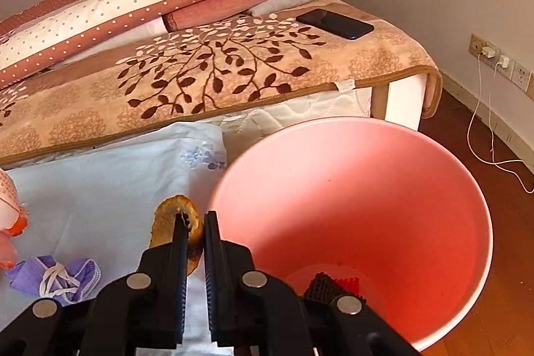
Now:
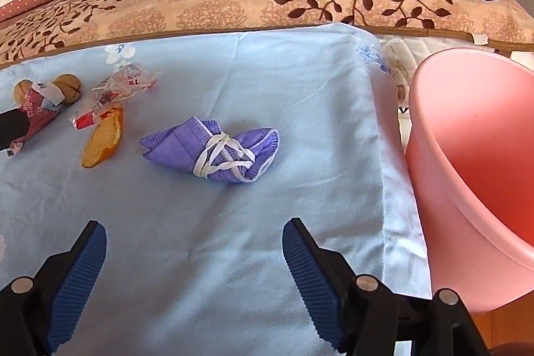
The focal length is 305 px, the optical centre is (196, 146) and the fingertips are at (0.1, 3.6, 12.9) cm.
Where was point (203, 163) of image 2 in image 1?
[44, 291]
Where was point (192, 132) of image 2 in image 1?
[33, 267]
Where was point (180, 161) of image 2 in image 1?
[30, 289]
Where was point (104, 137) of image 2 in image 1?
out of view
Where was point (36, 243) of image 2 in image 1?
out of view
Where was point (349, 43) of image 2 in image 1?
[176, 150]
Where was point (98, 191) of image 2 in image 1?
out of view
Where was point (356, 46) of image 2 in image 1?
[182, 151]
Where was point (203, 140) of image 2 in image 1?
[40, 273]
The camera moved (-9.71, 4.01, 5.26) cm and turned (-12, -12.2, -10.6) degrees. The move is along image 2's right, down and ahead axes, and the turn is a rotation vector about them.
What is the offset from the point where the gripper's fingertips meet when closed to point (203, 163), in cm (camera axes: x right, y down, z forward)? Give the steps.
Match in image 1: (44, 291)
Lens distortion: too large to triangulate
Depth by eye ≈ 20.0 cm
Right of the camera = (x - centre x) · depth / focal length = (203 - 196) · 20.0 / 305 = 0.5 cm
Down from the camera = (y - centre y) · depth / focal length = (163 - 146) · 20.0 / 305 = 1.1 cm
Offset = (right, down, depth) - fingertips = (0.5, 1.1, 20.0) - (0.1, 3.6, 12.9) = (0.4, -2.5, 7.1) cm
Is that point where the fingertips would close? no
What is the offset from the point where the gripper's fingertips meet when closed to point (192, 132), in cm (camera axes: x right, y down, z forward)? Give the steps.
Match in image 1: (33, 267)
Lens distortion: too large to triangulate
Depth by eye ≈ 20.4 cm
Right of the camera = (x - centre x) · depth / focal length = (192 - 196) · 20.4 / 305 = -0.3 cm
Down from the camera = (y - centre y) · depth / focal length = (132 - 146) · 20.4 / 305 = -0.9 cm
Offset = (right, down, depth) - fingertips = (-0.3, -0.9, 20.4) - (0.1, 3.6, 12.9) = (-0.4, -4.5, 7.5) cm
Is that point where the fingertips would close? no
